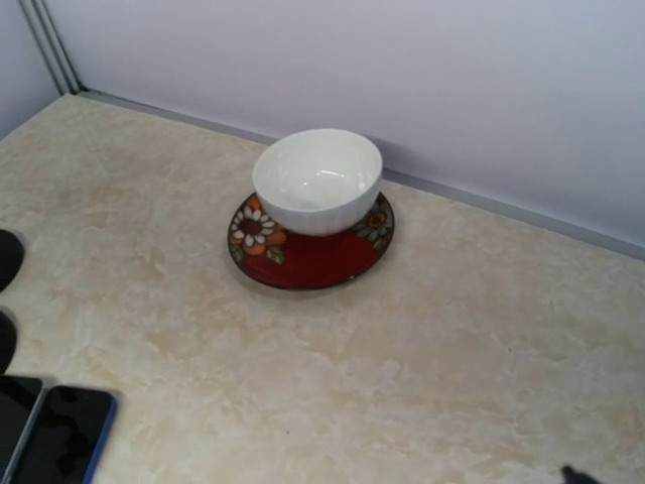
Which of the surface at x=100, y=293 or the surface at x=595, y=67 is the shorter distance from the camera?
the surface at x=595, y=67
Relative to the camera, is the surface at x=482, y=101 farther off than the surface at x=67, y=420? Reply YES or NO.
YES
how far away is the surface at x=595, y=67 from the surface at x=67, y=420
about 20.3 in
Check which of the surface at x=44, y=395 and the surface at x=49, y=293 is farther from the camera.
the surface at x=49, y=293
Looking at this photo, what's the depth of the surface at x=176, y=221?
about 21.4 in
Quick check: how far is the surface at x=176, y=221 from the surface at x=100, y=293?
about 4.5 in
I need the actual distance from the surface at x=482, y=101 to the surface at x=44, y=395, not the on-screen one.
about 18.5 in
